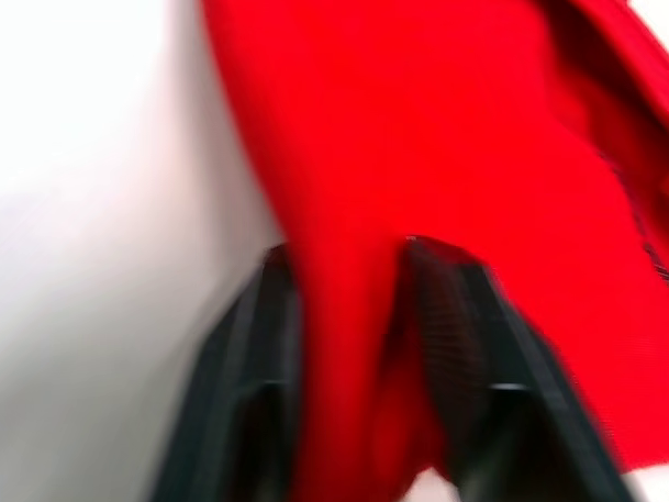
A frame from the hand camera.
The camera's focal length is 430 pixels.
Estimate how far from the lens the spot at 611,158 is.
Estimated at 161 millimeters.
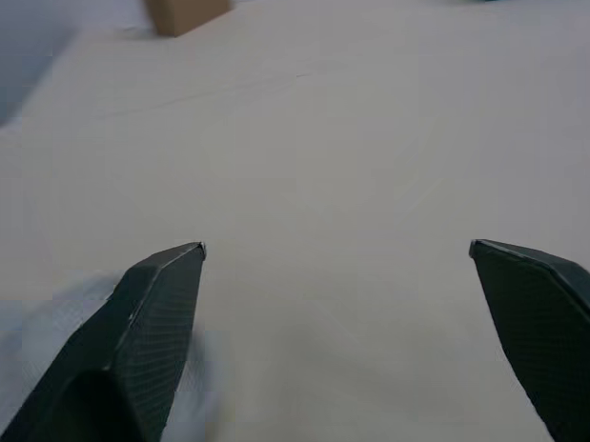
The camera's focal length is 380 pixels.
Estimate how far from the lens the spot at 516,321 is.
Estimated at 81 millimeters.
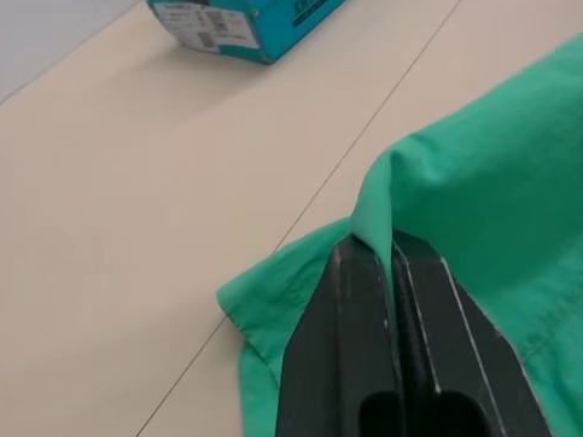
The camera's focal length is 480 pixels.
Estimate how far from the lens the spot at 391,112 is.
Estimated at 335 millimeters.
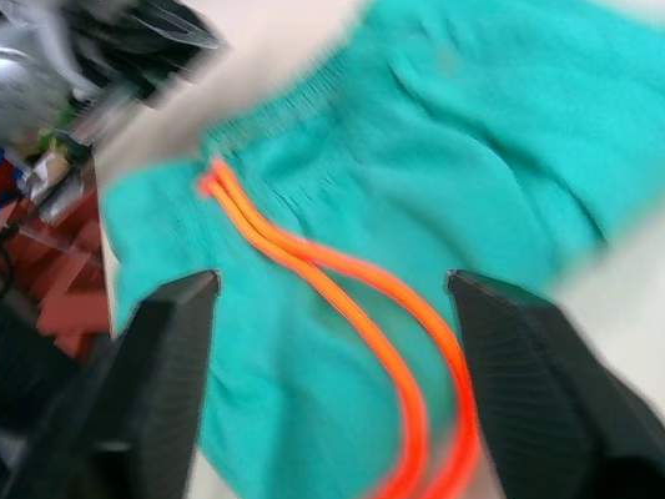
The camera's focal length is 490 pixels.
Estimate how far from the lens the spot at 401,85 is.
Estimated at 220 millimeters.
